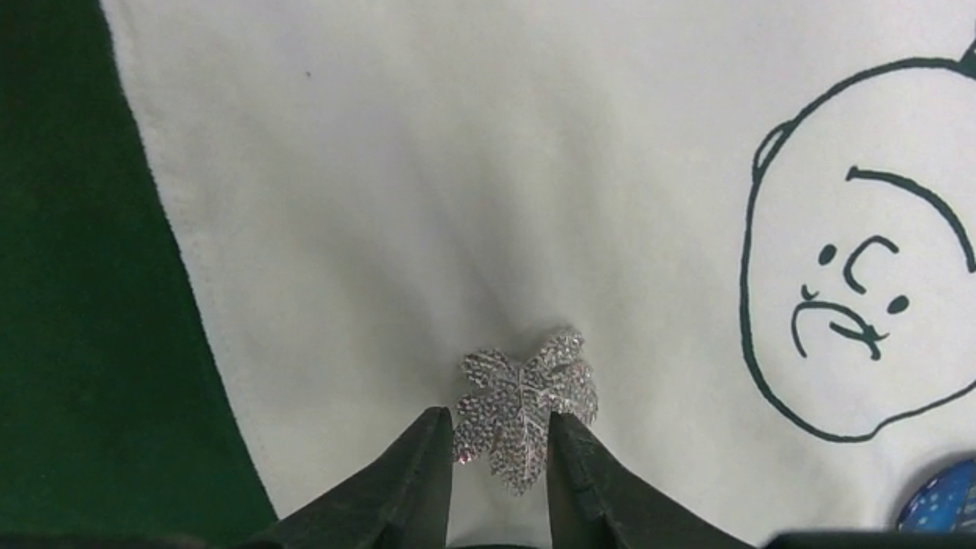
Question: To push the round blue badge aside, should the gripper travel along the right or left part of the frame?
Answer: Right

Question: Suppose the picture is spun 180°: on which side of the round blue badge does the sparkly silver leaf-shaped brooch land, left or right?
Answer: Right

